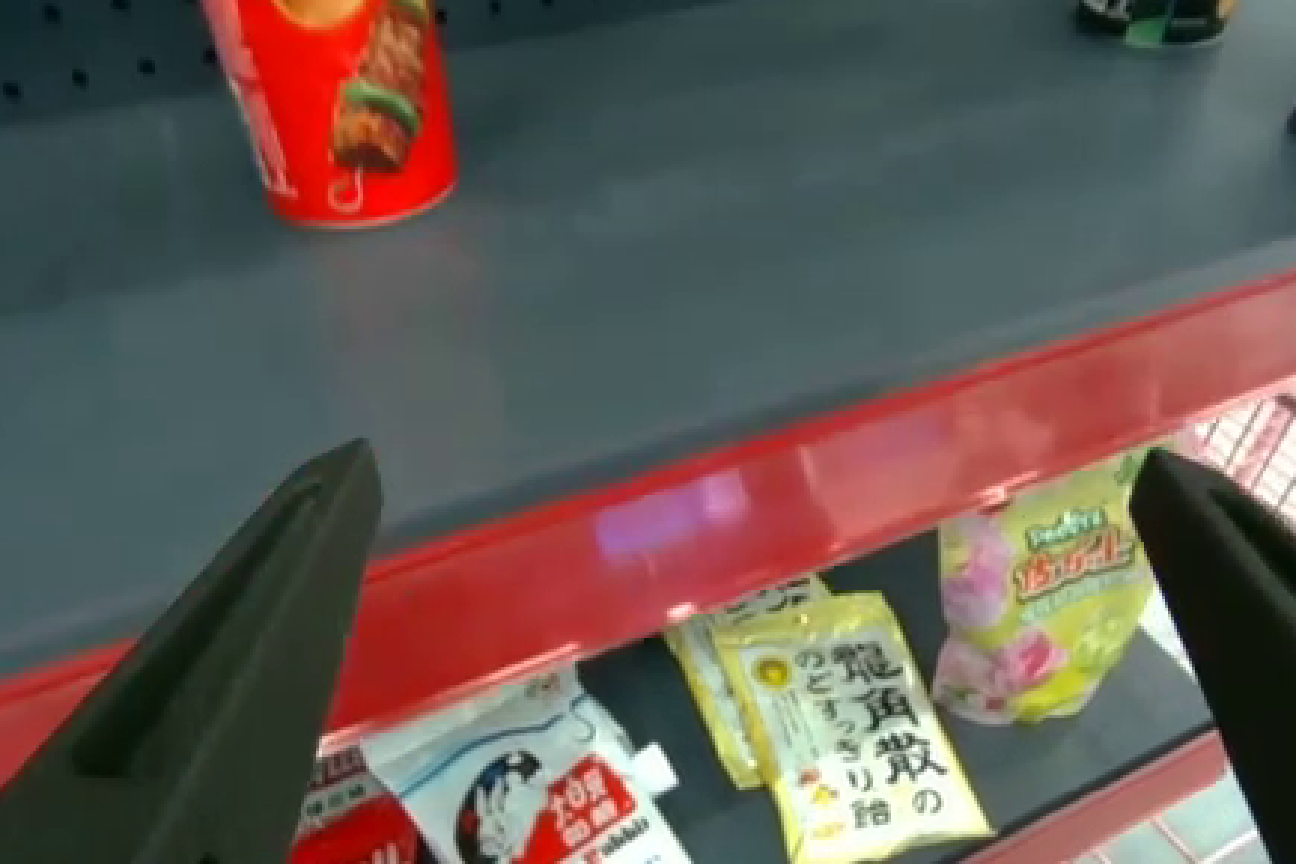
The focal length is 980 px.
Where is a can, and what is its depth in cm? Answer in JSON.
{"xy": [323, 31], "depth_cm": 28.4}
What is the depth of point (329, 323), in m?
0.29
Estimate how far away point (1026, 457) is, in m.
0.28
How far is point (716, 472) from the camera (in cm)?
24.4
